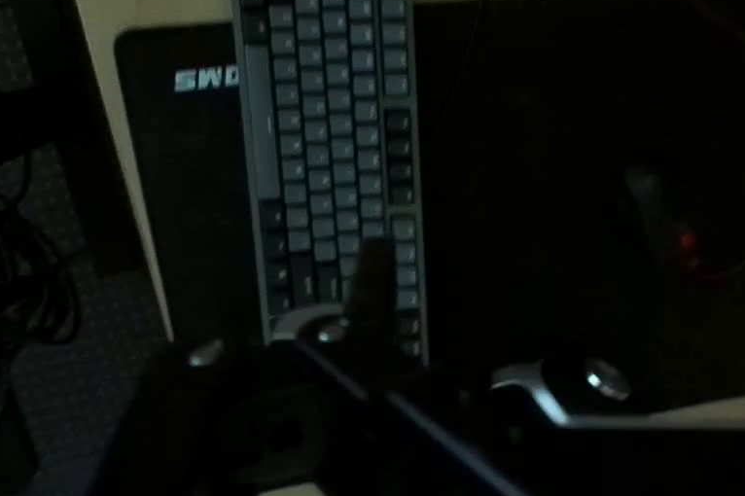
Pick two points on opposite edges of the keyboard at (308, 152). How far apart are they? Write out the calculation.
Real size ~ 12.9 cm
Opposite edges: (246, 155), (419, 147)
Apparent size = sqrt((419 - 246)**2 + (155 - 147)**2) = 173 px
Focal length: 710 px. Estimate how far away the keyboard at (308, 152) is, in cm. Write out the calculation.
Distance from the camera = focal length * real size / apparent size = 710 * 12.9 / 173 = 52.9 cm
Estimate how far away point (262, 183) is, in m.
0.535
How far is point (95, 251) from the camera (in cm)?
125.0
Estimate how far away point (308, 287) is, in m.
0.558
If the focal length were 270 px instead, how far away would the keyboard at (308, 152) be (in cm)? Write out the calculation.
Distance from the camera = focal length * real size / apparent size = 270 * 12.9 / 173 = 20.1 cm
